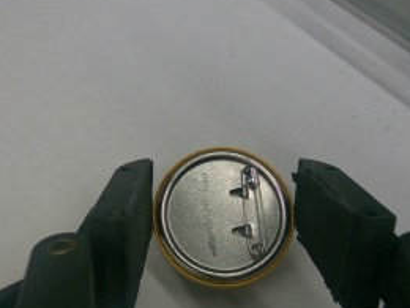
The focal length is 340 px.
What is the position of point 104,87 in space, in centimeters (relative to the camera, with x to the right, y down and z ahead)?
(-4.3, -2.8, 14.6)

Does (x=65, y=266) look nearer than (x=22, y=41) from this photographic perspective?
Yes

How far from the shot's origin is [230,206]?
9.5cm

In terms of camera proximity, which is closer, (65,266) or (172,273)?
(65,266)

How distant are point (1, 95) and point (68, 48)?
0.118 ft

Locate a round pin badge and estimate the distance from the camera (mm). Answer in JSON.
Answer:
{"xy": [207, 231], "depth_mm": 93}

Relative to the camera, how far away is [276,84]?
147 millimetres

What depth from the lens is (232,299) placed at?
0.111 m

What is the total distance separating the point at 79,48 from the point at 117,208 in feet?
0.362

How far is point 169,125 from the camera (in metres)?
0.138

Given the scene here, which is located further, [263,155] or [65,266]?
[263,155]

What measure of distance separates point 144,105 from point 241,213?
0.229ft

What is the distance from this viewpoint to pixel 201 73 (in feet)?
0.489

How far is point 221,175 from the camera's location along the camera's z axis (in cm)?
9.8

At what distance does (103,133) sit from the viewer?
13.6cm

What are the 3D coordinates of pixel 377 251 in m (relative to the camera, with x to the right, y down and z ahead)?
(0.034, 0.020, 0.069)

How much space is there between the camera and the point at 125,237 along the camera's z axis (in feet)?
0.222

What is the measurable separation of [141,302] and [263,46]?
0.116m
